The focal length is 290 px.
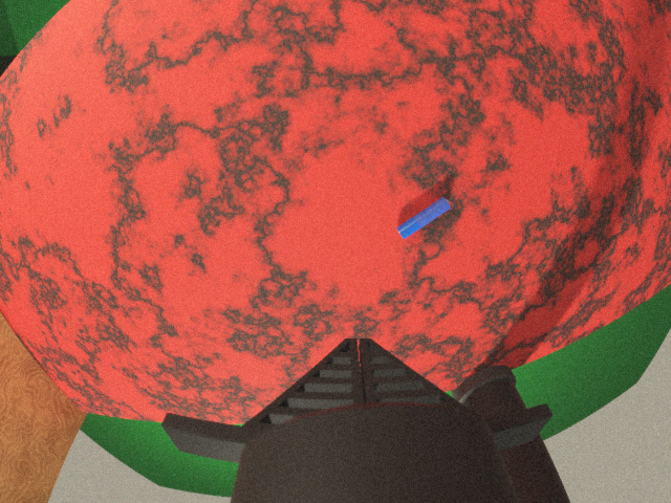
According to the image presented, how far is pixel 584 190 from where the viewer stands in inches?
8.24

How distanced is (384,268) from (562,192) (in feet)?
0.617

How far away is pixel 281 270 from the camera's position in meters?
0.236

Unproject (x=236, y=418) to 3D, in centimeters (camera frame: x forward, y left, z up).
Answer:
(34.8, 14.0, -23.6)

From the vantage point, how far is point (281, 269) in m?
0.236

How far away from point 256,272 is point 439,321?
18.1 cm

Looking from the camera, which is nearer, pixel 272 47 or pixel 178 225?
pixel 272 47

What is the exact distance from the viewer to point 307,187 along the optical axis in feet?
0.672

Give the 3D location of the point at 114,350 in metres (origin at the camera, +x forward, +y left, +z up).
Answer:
(0.284, 0.285, -0.128)

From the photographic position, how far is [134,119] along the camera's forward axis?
0.558ft

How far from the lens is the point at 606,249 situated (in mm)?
244

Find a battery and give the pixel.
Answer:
[424, 217]

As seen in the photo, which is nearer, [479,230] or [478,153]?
[478,153]

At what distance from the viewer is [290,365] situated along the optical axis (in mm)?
292

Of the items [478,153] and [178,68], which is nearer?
[178,68]

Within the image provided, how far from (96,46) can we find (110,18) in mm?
26

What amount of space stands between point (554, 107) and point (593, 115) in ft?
0.192

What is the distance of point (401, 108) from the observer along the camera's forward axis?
180 mm
